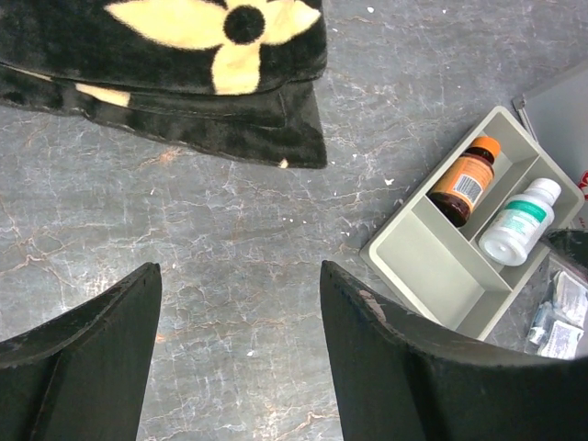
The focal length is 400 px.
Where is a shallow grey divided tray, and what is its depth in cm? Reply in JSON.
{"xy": [423, 254], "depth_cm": 41.4}
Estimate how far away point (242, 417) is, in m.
0.35
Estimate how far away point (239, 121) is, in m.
0.39
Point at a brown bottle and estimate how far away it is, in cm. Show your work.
Location: (456, 193)
Endpoints: (453, 163), (484, 190)
Apparent size = sqrt((484 - 453)^2 + (190 - 163)^2) = 41 px
True size ≈ 3.9 cm
Distance from the camera = focal length * true size / apparent size = 400 * 3.9 / 41 = 38.0 cm
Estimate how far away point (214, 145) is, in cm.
38.2
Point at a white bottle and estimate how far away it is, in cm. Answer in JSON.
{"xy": [520, 224], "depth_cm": 38.7}
